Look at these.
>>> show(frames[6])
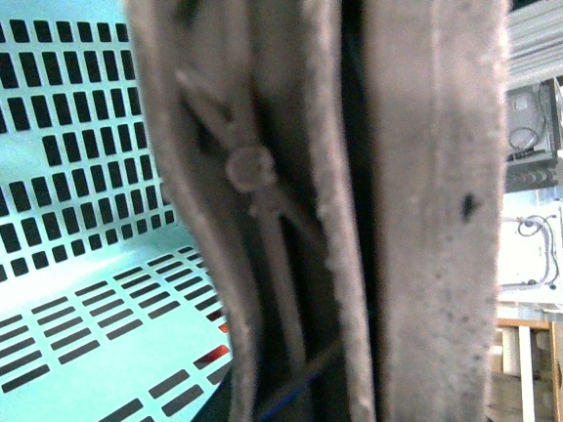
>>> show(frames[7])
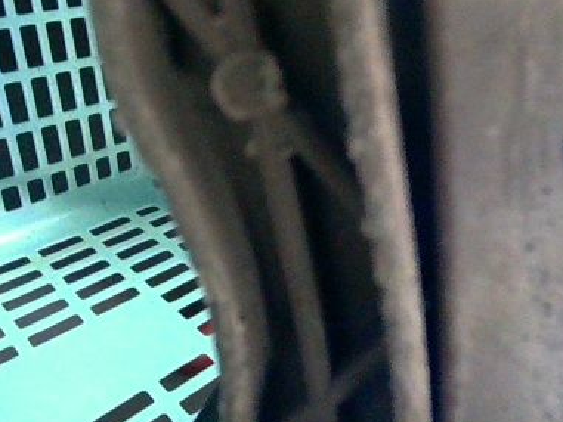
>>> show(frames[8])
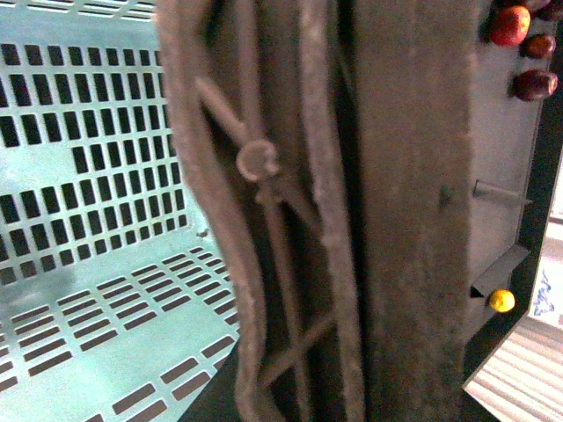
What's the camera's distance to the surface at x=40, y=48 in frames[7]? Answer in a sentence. Relative to the camera, the surface at x=40, y=48 in frames[7] sits at a depth of 5.8 inches.
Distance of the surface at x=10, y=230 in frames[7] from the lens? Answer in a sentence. The z-distance from the camera to the surface at x=10, y=230 in frames[7] is 6.2 inches.
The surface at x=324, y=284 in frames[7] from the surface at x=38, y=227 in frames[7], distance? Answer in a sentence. As the crow flies, the surface at x=324, y=284 in frames[7] to the surface at x=38, y=227 in frames[7] is 4.9 inches.
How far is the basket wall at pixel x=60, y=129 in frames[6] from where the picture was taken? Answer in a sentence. From the look of it, the basket wall at pixel x=60, y=129 in frames[6] is 10.4 inches from the camera.
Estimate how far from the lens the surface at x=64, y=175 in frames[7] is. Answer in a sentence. The surface at x=64, y=175 in frames[7] appears at a camera distance of 6.4 inches.
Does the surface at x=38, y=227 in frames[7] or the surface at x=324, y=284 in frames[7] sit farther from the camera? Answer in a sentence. Comparing the surface at x=38, y=227 in frames[7] with the surface at x=324, y=284 in frames[7], the object at greater depth is the surface at x=38, y=227 in frames[7].
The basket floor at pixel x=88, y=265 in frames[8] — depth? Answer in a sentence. From where the picture was taken, the basket floor at pixel x=88, y=265 in frames[8] is about 11.2 inches away.
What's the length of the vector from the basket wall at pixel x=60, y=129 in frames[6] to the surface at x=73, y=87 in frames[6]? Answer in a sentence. distance from the basket wall at pixel x=60, y=129 in frames[6] to the surface at x=73, y=87 in frames[6] is roughly 1.2 inches
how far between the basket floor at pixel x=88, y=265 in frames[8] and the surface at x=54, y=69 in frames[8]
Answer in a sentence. The distance from the basket floor at pixel x=88, y=265 in frames[8] to the surface at x=54, y=69 in frames[8] is 5.8 inches.
